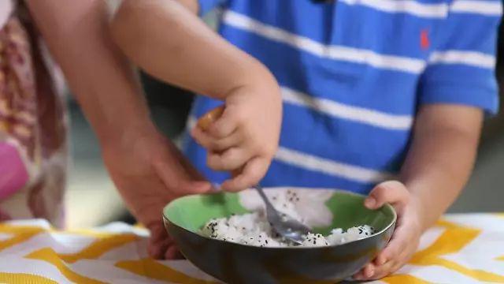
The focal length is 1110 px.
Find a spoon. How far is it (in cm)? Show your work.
Pixel: (272, 214)
Endpoints: (206, 113), (299, 243)
Apparent size = √((299 - 206)² + (243 - 113)²) = 160 px
Physical size ≈ 12.3 cm
Depth = focal length · physical size / apparent size = 1110 · 12.3 / 160 = 85.3 cm
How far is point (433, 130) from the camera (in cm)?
107.7
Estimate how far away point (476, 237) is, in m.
0.94
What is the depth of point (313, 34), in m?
1.09
